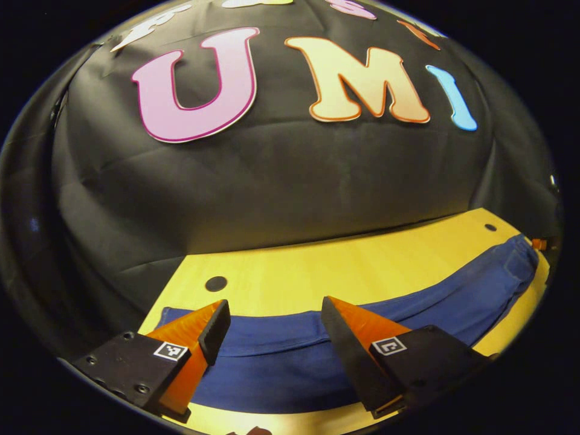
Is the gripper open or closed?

The gripper is open, with a clear gap between its two fingers.

Tell me which of the point at [410, 102] and the jeans at [423, 310] sits nearer to the lens.

The jeans at [423, 310]

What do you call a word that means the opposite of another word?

An antonym

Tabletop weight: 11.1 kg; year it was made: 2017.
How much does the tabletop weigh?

11.1 kg

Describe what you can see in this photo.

A two-fingered gripper with orange and black fingers reaches over a pale wooden tabletop where a piece of blue clothing is laid out. Behind the table is a black backdrop decorated with large colourful letters.

Guess how far the point at [116, 233] is from the lens.

Roughly 40.0cm

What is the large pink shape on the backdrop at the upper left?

It is a cut-out letter U.

